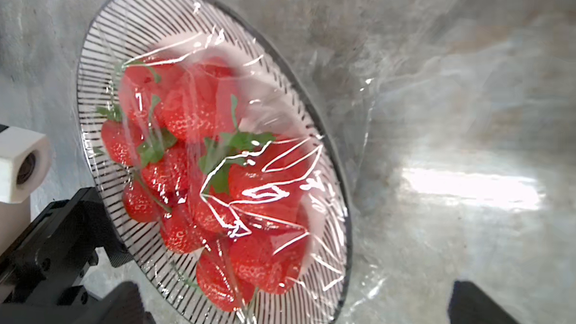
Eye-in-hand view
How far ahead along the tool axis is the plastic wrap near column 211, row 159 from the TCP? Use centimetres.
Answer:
7.7 centimetres
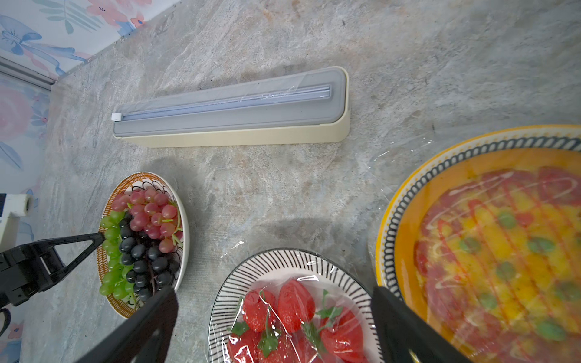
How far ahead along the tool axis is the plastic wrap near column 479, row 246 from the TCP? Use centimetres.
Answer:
6.7 centimetres
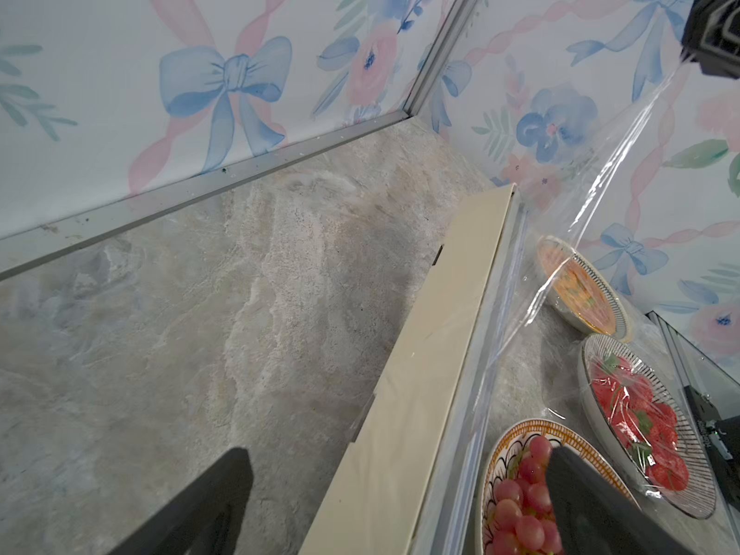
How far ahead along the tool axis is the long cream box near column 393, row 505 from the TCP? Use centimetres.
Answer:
2.4 centimetres
